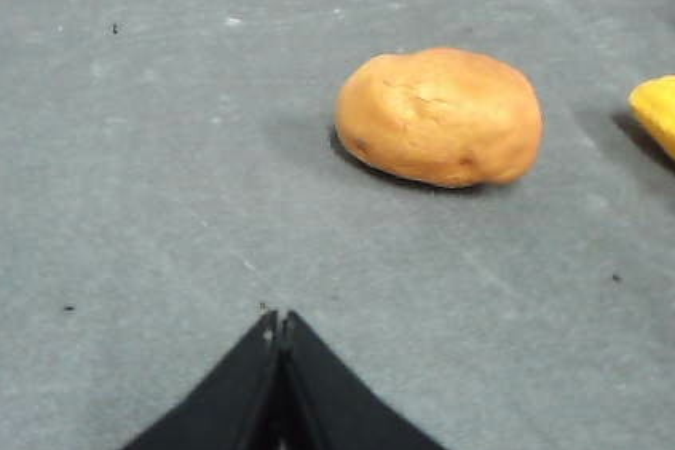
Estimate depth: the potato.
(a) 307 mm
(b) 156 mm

(a)

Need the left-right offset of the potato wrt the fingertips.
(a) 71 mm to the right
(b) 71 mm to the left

(a)

